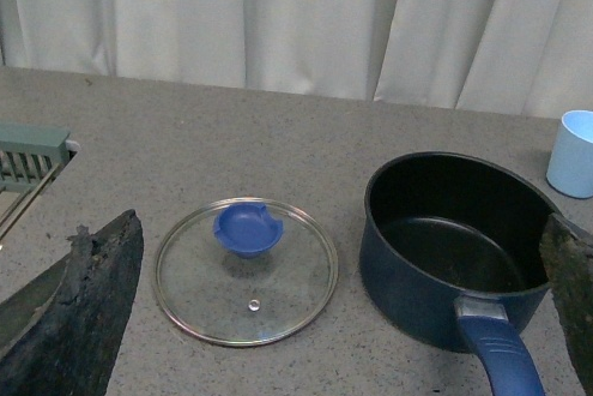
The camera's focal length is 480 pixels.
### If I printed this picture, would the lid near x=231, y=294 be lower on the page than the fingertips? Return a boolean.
True

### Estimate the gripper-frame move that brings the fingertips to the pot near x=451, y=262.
Right: 14.1 cm / down: 26.4 cm / forward: 26.0 cm

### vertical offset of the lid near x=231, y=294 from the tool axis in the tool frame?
Down: 25.7 cm

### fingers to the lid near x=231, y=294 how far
Roughly 34.2 cm

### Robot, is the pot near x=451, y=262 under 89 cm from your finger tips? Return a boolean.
True

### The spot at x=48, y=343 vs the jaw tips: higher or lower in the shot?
Lower

